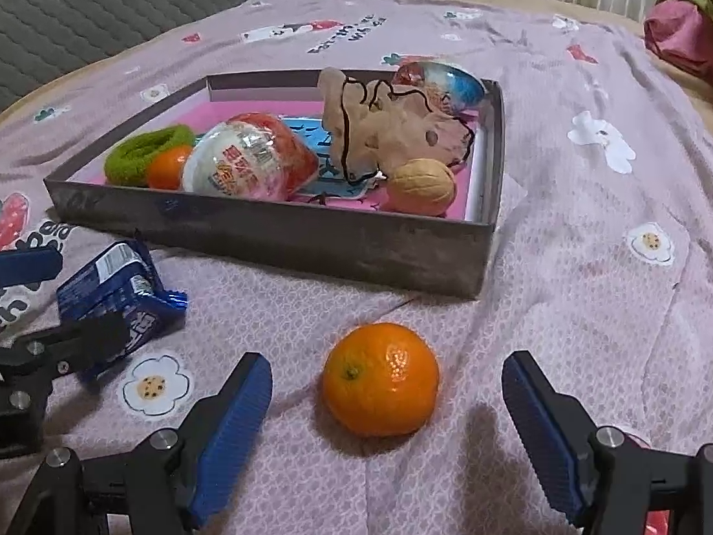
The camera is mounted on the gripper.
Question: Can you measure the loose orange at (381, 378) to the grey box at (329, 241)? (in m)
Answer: 0.072

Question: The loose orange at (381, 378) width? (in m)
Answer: 0.039

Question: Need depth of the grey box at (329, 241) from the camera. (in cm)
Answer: 16.9

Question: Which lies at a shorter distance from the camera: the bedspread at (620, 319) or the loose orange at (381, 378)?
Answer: loose orange

